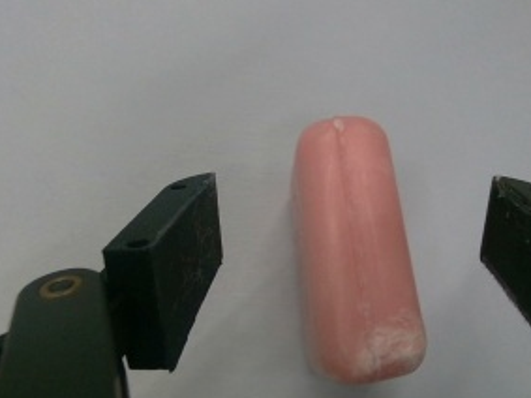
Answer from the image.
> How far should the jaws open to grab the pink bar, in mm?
31mm
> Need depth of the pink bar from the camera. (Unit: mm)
104mm
